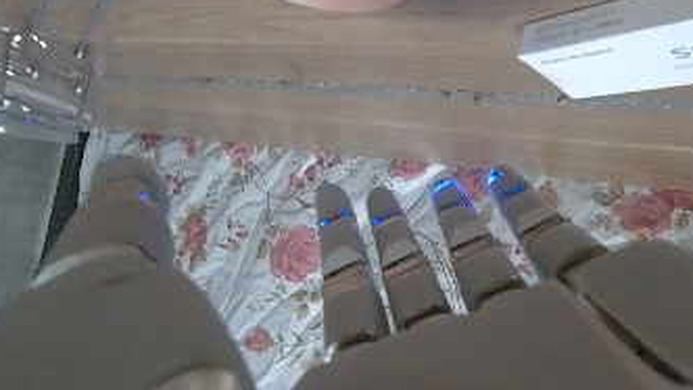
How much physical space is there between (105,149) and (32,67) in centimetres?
76.0

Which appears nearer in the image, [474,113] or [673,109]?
[673,109]

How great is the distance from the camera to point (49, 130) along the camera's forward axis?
245 mm

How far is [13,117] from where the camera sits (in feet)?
0.76

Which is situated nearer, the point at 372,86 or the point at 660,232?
the point at 372,86

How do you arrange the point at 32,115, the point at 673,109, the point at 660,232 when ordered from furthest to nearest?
the point at 660,232 → the point at 673,109 → the point at 32,115

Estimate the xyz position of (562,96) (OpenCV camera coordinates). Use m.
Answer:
(0.148, -0.061, 0.301)

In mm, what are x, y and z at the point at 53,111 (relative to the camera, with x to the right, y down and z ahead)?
(-125, -33, 227)

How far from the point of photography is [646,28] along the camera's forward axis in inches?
6.88

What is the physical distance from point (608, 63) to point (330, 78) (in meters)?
0.21

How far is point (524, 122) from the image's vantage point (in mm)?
363

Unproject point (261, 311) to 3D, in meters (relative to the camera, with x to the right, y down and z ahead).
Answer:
(-0.117, 0.159, 0.704)

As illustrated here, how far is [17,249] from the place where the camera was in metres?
0.95

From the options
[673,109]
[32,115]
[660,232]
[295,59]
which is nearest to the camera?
[32,115]

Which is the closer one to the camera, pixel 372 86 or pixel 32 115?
pixel 32 115

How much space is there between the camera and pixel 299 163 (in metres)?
0.71

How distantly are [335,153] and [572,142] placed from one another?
35.4 cm

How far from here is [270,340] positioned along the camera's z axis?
69.1 cm

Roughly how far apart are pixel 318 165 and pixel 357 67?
1.206 feet

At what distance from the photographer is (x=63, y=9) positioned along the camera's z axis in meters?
0.23

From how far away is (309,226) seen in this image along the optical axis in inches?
27.03

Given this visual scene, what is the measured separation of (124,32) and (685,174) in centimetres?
49.1

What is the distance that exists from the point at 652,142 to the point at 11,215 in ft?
3.36
